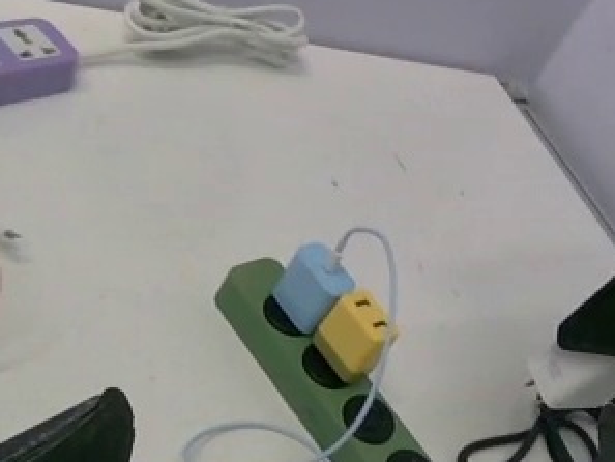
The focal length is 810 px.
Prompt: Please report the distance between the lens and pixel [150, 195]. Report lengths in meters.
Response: approx. 0.614 m

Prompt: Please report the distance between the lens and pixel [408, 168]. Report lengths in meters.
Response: approx. 0.786 m

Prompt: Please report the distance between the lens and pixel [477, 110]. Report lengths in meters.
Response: approx. 0.927 m

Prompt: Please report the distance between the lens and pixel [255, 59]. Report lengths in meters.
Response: approx. 0.801 m

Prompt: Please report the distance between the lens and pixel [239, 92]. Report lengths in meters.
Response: approx. 0.752 m

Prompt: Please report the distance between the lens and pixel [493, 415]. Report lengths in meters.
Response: approx. 0.601 m

